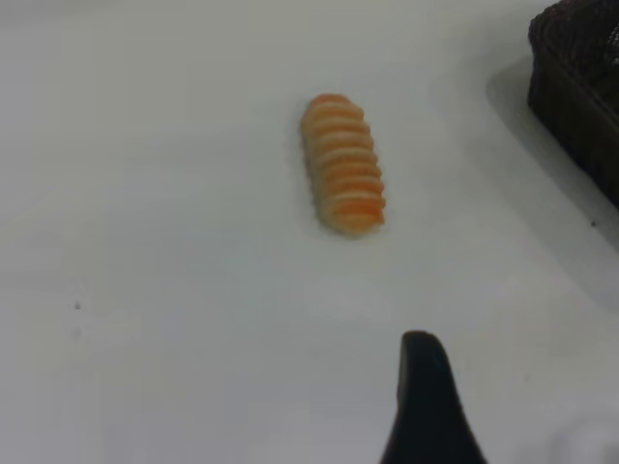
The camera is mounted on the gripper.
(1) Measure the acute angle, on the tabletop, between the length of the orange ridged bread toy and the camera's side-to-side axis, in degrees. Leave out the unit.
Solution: 80
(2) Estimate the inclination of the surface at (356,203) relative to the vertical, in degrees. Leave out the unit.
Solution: 72
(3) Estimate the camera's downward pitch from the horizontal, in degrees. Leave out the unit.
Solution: 63
